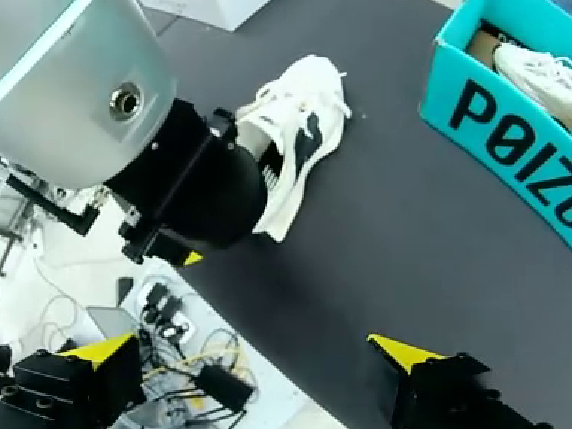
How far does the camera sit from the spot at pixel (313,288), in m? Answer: 0.397 m
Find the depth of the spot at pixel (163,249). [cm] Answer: 25.5 cm
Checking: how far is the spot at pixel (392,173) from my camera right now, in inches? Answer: 16.4 in
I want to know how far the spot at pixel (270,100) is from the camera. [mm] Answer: 339 mm
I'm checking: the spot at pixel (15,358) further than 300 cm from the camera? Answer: no
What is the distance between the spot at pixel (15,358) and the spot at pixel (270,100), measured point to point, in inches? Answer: 89.6 in
